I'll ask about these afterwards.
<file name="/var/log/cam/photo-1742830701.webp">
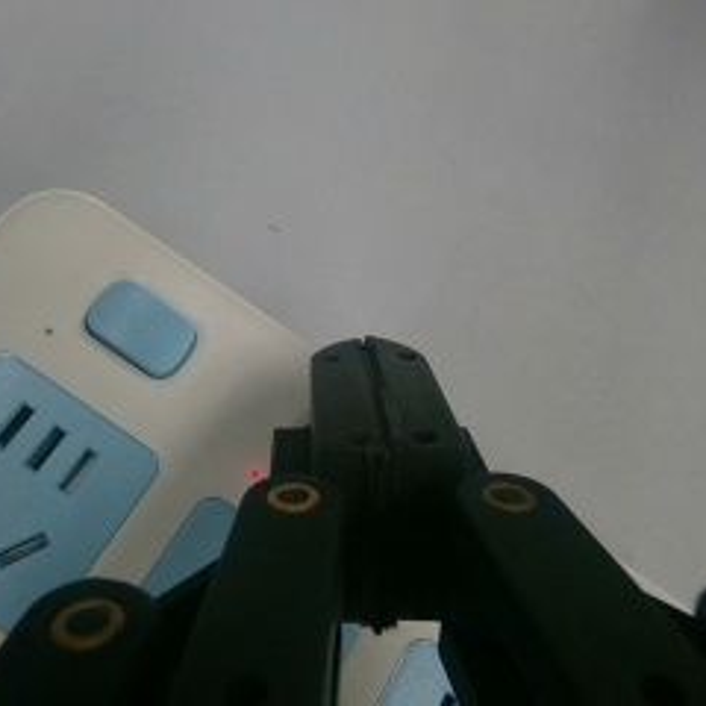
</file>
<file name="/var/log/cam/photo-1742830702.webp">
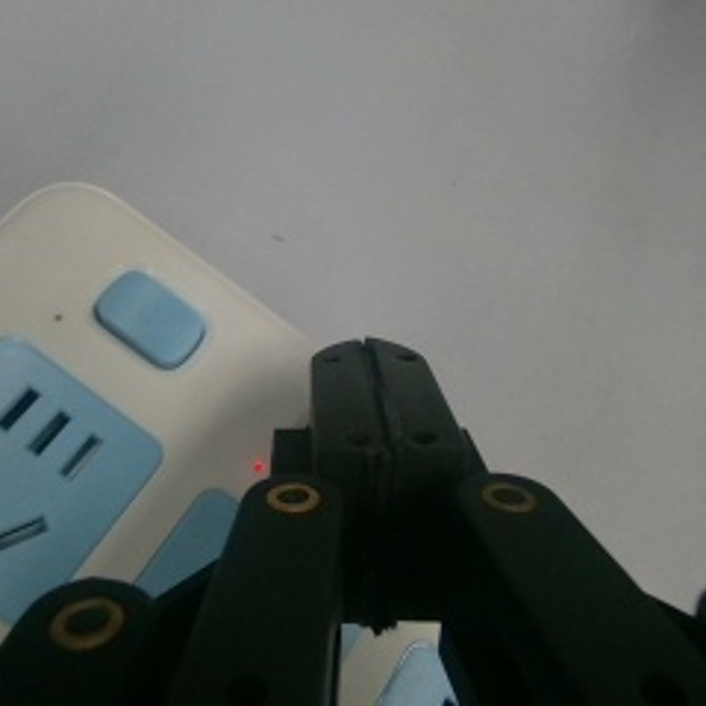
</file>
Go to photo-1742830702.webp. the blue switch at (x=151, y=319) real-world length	19mm
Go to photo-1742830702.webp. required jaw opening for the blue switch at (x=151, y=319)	12mm
